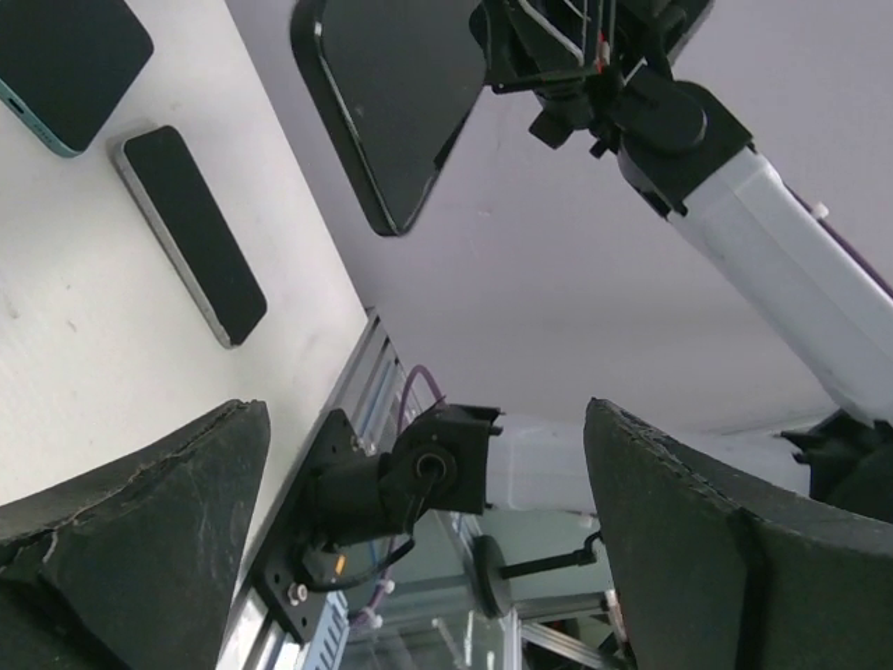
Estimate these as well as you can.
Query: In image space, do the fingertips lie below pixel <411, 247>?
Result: Yes.
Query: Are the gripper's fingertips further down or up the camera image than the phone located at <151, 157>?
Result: The gripper's fingertips are further down in the camera image.
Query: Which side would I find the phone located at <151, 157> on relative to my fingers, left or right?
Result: It's left for the phone located at <151, 157>.
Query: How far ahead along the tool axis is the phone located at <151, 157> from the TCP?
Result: 0.245 m along the approach axis.
